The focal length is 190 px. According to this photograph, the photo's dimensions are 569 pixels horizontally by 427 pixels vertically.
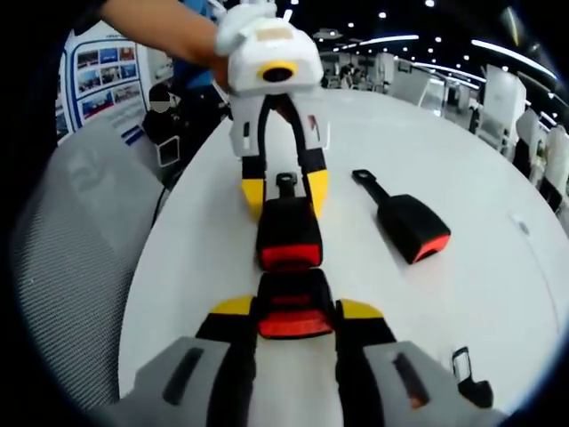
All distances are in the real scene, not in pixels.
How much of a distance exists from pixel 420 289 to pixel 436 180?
21.0 centimetres

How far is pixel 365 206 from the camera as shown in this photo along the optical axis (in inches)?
7.89

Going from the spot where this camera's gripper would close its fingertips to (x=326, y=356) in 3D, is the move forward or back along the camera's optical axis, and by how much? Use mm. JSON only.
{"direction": "back", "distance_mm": 27}

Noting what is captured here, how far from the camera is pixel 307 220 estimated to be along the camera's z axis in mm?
152

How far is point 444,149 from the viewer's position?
333 millimetres

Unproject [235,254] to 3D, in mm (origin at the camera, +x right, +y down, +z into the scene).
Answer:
(-52, 35, 166)

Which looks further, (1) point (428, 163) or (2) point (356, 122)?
(2) point (356, 122)

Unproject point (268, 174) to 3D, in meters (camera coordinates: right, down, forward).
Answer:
(-0.034, -0.061, 0.265)

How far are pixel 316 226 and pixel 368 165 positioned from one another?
0.18m

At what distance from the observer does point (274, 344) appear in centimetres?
10.7

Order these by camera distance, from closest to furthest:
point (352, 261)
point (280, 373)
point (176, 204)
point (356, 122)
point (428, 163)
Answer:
point (280, 373) → point (352, 261) → point (176, 204) → point (428, 163) → point (356, 122)

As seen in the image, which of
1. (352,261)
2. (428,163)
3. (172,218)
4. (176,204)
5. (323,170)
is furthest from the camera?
(428,163)

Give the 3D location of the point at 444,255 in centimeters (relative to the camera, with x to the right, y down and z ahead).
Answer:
(15.6, 3.9, 14.0)

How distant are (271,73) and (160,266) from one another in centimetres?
20.5

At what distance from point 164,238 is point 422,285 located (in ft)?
0.90

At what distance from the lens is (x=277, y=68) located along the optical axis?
9.9cm

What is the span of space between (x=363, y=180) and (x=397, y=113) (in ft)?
2.05

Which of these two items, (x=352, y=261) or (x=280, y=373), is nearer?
(x=280, y=373)

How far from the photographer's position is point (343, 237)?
172 mm

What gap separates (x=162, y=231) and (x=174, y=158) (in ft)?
5.42

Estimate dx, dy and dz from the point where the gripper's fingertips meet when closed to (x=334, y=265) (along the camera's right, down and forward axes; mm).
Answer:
(32, -21, 25)

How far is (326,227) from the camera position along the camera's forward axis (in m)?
0.18

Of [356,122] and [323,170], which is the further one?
[356,122]

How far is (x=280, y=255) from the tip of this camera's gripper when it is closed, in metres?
0.04

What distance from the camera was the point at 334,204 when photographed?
0.679ft

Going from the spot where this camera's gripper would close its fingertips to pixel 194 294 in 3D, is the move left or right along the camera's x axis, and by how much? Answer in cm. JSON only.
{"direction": "left", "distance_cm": 8.8}

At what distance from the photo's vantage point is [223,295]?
136mm
